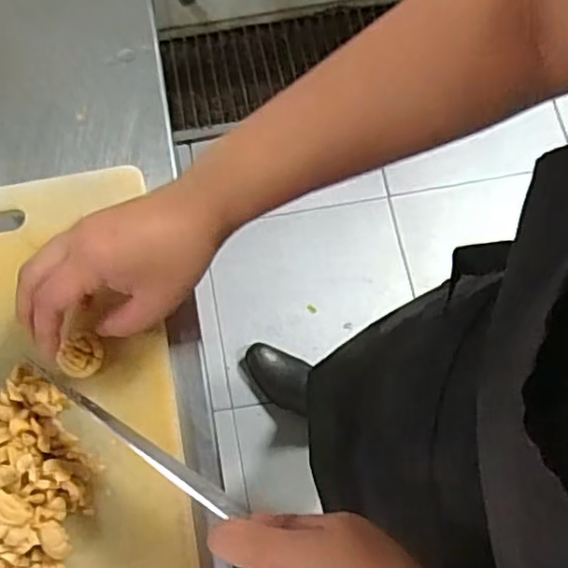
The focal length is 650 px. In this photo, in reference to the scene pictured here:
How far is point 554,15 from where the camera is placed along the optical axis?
0.324 m

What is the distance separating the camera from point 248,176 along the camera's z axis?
37.2 centimetres

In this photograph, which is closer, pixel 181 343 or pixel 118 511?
pixel 118 511

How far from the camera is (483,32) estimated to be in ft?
1.097

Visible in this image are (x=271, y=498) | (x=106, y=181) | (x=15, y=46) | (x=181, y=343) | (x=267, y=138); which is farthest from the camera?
(x=271, y=498)

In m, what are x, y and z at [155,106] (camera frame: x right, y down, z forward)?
(-0.100, -0.133, 0.514)

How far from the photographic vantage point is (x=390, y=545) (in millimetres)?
287

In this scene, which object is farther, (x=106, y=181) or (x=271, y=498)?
(x=271, y=498)

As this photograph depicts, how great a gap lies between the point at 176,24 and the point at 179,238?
1502mm

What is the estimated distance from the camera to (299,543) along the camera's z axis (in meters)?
0.289

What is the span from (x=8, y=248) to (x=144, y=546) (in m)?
0.230

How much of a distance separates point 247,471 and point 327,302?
0.392 meters

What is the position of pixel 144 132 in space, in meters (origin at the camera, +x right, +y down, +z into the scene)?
(-0.107, -0.113, 0.506)

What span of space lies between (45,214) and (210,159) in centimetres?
16.6

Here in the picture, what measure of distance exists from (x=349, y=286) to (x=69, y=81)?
94.7 cm

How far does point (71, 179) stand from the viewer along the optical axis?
18.69 inches

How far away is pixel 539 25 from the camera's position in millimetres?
328

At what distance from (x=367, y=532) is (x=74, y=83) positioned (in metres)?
0.410

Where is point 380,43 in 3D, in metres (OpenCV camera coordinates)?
(0.047, -0.118, 0.353)

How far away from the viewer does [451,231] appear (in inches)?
55.46

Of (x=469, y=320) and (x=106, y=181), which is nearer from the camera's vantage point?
(x=469, y=320)

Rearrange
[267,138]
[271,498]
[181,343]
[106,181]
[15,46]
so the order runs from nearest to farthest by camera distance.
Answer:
1. [267,138]
2. [181,343]
3. [106,181]
4. [15,46]
5. [271,498]

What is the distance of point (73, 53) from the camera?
0.538 meters
